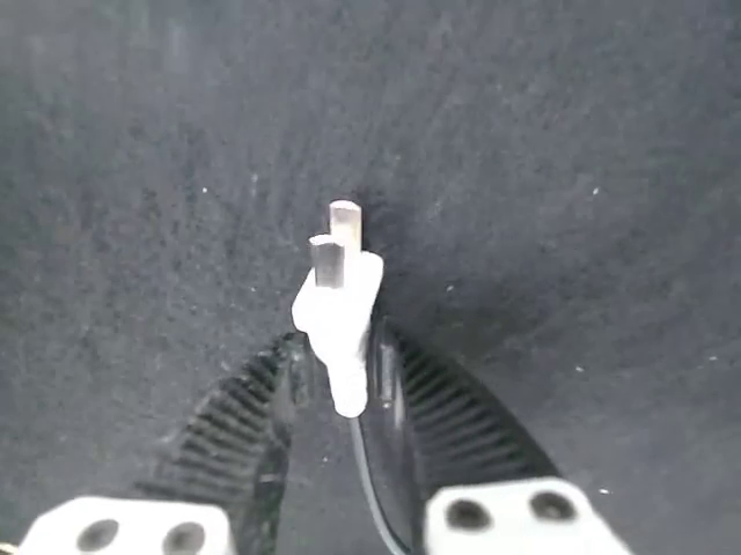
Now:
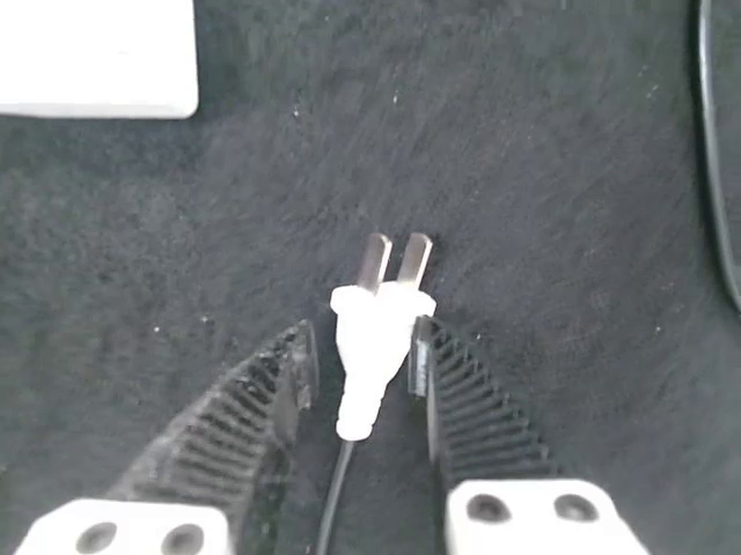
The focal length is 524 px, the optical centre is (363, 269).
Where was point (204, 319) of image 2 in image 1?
[255, 178]
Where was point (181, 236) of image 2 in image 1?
[213, 76]
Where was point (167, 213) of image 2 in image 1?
[192, 46]
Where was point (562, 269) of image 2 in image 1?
[735, 97]
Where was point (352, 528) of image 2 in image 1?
hidden
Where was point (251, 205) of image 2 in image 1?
[295, 26]
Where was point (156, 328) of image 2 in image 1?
[205, 190]
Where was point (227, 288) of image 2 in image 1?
[277, 140]
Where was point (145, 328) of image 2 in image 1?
[193, 190]
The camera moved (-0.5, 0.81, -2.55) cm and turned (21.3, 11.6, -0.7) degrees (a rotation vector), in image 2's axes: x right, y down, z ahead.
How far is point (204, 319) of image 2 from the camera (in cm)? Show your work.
Same point in image 1: (255, 178)
Lens distortion: small
Without the rotation = (255, 178) rotated by (-21.3, -11.6, 0.7) degrees = (136, 374)
Shift in x = 136 - 204 = -68 px
Pixels from centre = 136 - 363 = -227 px
Depth = (focal length * move right - pixels from centre * move ahead) / shift = (524 * (-0.5) - (-227) * (-2.55)) / (-68) = (-262 - 578.85) / (-68) = -840.85 / (-68) = 12.4 cm
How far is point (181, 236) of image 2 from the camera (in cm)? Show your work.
Same point in image 1: (213, 76)
Lens distortion: small
Without the rotation = (213, 76) rotated by (-21.3, -11.6, 0.7) degrees = (104, 270)
Shift in x = 104 - 181 = -77 px
Pixels from centre = 104 - 363 = -259 px
Depth = (focal length * move right - pixels from centre * move ahead) / shift = (524 * (-0.5) - (-259) * (-2.55)) / (-77) = (-262 - 660.45) / (-77) = -922.45 / (-77) = 12.0 cm
